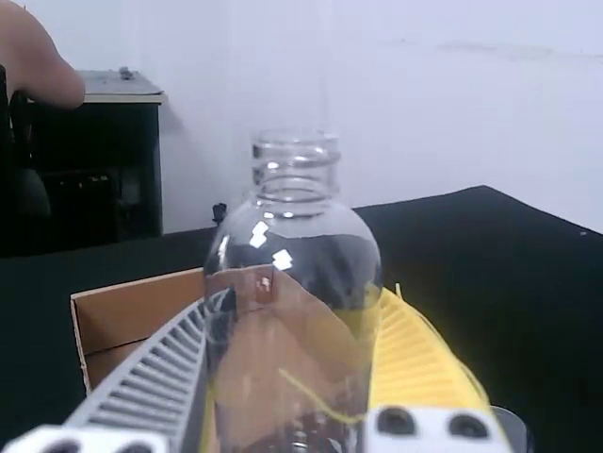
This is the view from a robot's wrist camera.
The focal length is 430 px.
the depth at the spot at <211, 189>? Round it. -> 179 centimeters
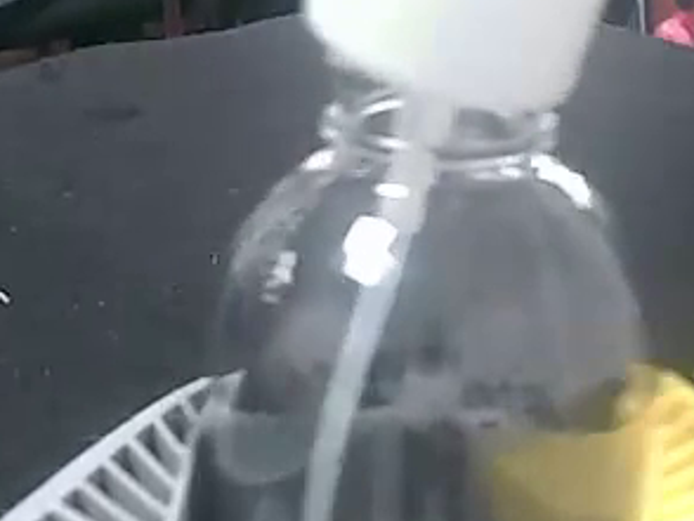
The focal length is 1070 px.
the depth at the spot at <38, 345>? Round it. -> 26 centimeters
